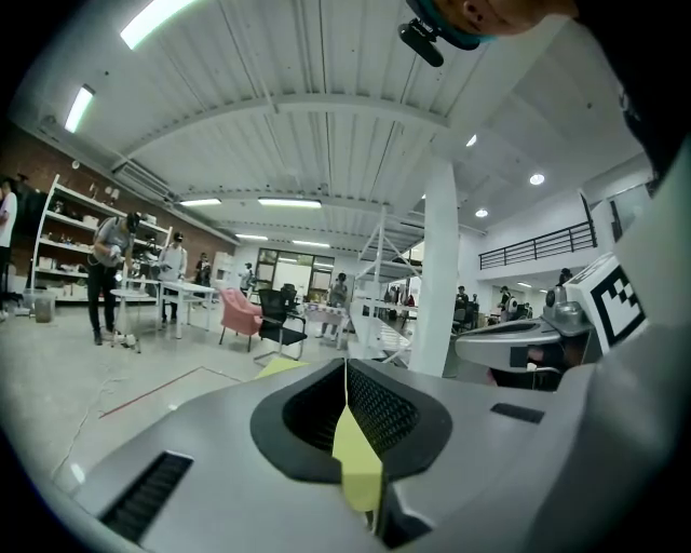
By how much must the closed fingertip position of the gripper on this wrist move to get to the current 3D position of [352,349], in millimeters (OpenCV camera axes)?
(131, 1116, 2424)

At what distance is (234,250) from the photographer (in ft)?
16.03

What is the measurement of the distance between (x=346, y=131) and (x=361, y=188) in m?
1.11

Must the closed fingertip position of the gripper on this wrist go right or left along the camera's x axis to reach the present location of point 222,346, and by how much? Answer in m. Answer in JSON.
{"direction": "left", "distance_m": 1.807}

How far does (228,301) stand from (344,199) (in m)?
2.63

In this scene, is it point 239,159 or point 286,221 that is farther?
point 286,221

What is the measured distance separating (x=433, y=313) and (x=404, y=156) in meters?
1.90

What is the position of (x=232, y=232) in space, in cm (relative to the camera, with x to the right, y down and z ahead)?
(-372.0, -150.6, 476.8)

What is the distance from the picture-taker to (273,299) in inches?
83.29

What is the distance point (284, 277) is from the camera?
4.83 m

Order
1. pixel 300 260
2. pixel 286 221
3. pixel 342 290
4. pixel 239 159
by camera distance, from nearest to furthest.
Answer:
1. pixel 239 159
2. pixel 342 290
3. pixel 286 221
4. pixel 300 260

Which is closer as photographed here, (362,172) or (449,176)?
(449,176)

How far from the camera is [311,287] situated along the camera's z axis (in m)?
4.85

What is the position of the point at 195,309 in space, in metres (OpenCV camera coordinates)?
(-3.814, 0.821, 3.335)

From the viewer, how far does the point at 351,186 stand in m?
2.54

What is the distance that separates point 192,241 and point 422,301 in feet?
19.31

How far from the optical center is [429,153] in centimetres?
143.6

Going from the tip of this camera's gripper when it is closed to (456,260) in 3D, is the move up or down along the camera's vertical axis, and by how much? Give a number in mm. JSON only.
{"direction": "up", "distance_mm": 201}

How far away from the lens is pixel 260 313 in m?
2.48

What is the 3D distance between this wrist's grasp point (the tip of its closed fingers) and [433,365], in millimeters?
1485

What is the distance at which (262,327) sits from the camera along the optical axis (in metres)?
1.88

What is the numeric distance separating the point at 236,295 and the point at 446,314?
9.821 ft

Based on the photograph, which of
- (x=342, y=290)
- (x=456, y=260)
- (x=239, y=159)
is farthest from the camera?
(x=342, y=290)

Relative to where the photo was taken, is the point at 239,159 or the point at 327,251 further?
the point at 327,251

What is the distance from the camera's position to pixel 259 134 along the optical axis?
154.1 cm

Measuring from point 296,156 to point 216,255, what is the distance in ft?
14.44

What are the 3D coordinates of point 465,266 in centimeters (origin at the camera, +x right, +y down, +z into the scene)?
(462.8, -43.5, 537.6)
